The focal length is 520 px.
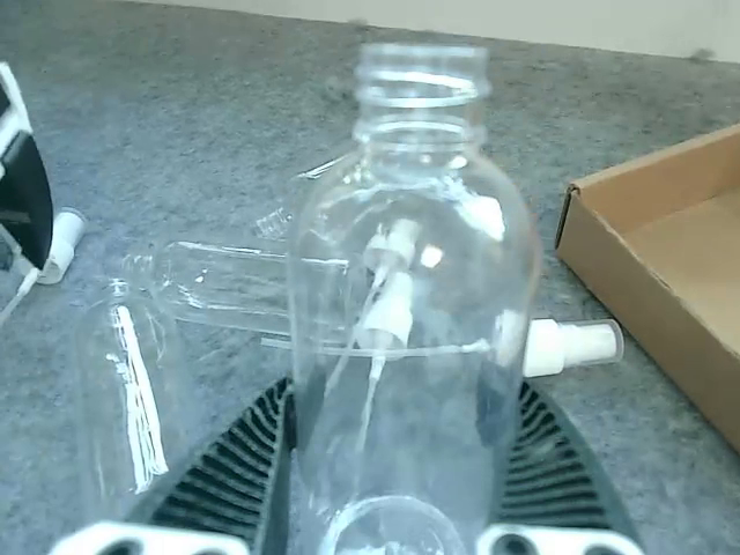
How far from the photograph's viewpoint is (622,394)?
0.208 meters

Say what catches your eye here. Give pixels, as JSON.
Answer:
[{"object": "open clear bottle", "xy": [411, 290]}]

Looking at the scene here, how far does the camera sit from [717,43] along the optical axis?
0.369 metres

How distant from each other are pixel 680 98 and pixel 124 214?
361mm

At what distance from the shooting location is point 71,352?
24.5cm

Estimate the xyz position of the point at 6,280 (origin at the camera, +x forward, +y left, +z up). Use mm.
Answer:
(281, 204, -1)

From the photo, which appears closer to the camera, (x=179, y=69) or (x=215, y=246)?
(x=215, y=246)

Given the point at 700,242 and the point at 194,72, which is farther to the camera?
the point at 194,72

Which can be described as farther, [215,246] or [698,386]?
[215,246]

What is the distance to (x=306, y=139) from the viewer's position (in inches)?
13.77

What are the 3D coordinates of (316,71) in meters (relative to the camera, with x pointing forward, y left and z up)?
(0.413, 0.054, 0.164)

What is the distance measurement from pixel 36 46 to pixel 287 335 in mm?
463

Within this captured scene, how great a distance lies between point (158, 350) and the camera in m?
0.241

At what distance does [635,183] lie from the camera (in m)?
0.242

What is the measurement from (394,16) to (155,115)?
0.215 meters

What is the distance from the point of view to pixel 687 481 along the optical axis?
0.604ft

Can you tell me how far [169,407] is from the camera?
22.1cm

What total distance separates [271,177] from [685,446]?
25.6 cm
